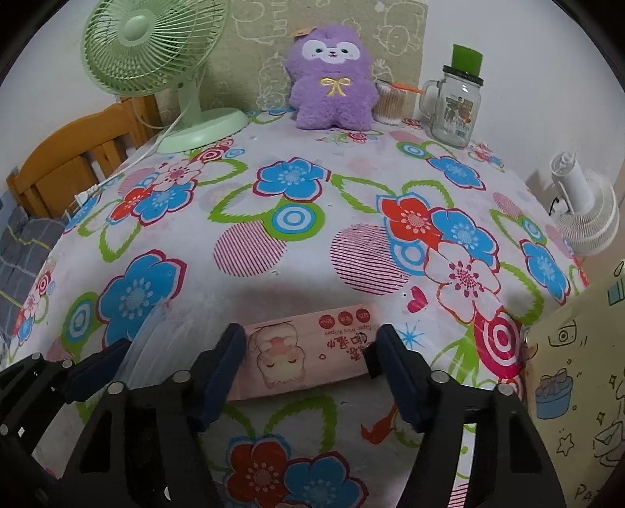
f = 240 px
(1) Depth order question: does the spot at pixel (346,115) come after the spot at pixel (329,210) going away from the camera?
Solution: Yes
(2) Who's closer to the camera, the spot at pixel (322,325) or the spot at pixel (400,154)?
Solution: The spot at pixel (322,325) is closest.
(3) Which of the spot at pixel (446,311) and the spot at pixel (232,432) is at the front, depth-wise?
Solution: Closer: the spot at pixel (232,432)
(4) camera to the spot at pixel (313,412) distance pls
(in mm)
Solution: Estimated at 103mm.
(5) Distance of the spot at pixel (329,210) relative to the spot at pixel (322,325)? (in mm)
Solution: 106mm or so.
